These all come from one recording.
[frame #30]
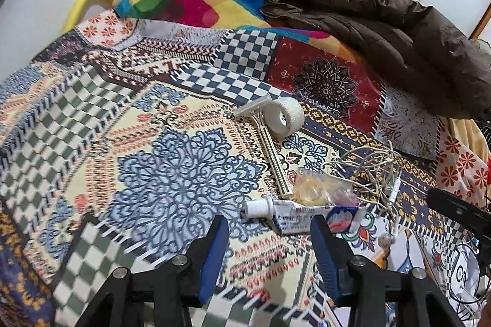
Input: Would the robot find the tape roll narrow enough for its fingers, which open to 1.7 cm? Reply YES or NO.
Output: NO
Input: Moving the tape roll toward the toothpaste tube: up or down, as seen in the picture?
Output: down
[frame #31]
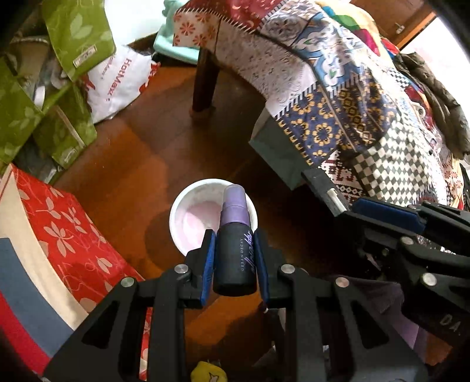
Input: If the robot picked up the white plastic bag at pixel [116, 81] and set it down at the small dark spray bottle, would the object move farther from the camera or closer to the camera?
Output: closer
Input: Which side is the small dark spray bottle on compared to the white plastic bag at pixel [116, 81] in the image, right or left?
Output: right
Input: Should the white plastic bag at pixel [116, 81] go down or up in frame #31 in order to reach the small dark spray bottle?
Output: down
